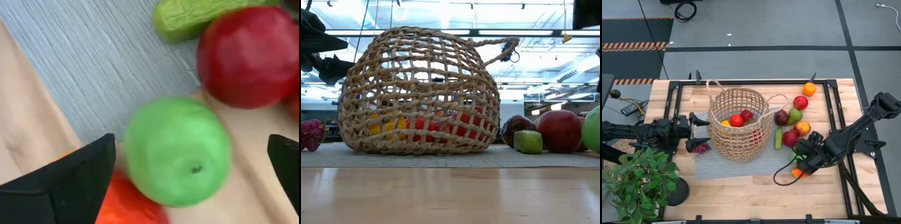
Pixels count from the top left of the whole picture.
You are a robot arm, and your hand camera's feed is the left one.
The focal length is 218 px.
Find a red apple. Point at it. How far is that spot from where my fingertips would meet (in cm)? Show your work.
Where the fingertips would meet: pixel (196, 143), depth ≈ 10.9 cm
Red apple: pixel (250, 57), depth ≈ 14.8 cm
Forward = object depth - fingertip depth = 14.8 - 10.9 = 3.9 cm
Right of the fingertips ≈ 4.1 cm
Down from the fingertips ≈ -5.2 cm
Total distance = √(forward² + right² + down²) = √(3.9² + 4.1² + (-5.2)²) = 7.7 cm
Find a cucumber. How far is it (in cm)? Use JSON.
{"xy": [213, 7], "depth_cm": 17.8}
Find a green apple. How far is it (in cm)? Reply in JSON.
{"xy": [177, 150], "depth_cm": 13.7}
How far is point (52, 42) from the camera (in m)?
0.203
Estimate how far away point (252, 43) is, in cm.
14.7
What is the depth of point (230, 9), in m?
0.181
